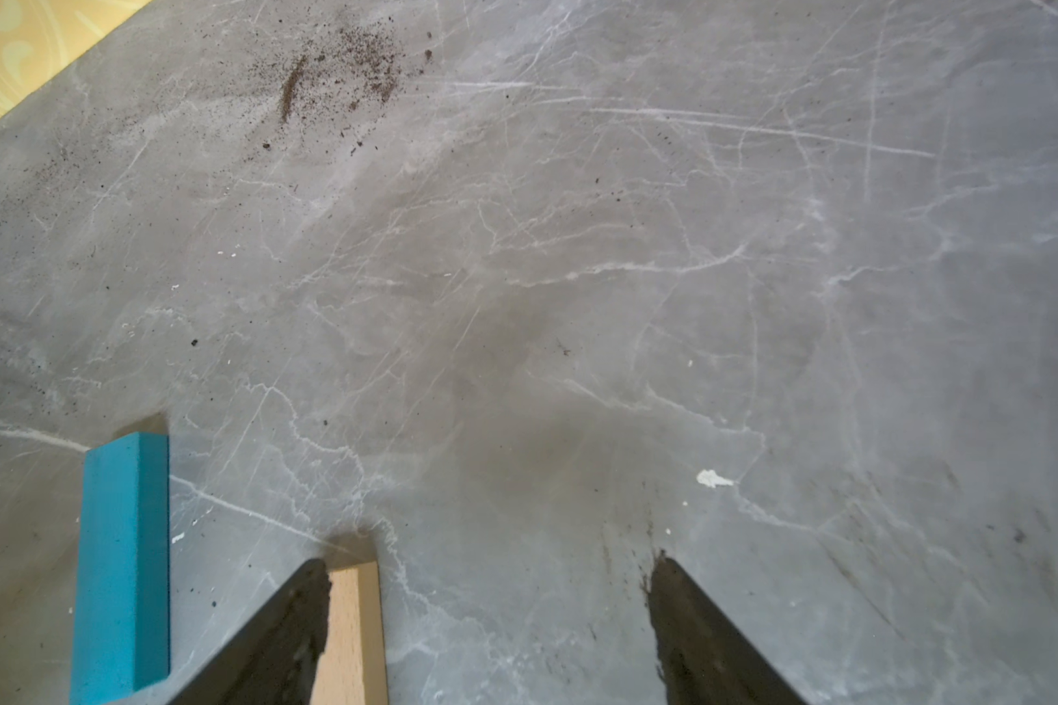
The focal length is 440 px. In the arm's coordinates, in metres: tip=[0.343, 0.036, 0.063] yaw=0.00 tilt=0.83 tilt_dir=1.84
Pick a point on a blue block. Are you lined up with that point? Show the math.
Blue block: at (121, 638)
Spot straight below the gripper: (530, 553)
Offset right in the picture ≈ -0.153 m
Offset up in the picture ≈ -0.032 m
Picture right, in the arm's axes = (cos(yaw), sin(yaw)) = (cos(0.00), sin(0.00)) = (1.000, 0.000)
Picture up, in the arm's axes = (-sin(yaw), cos(yaw)) = (0.000, 1.000)
Move = offset right * picture right + offset up * picture up = -0.153 * (1.000, 0.000) + (-0.032) * (0.000, 1.000) = (-0.153, -0.032) m
New position = tip + move = (0.343, 0.036) + (-0.153, -0.032) = (0.190, 0.004) m
Distance to move = sqrt((-0.153)^2 + (-0.032)^2) = 0.156 m
Lined up (within 0.02 m)? 0.156 >= 0.02, so no
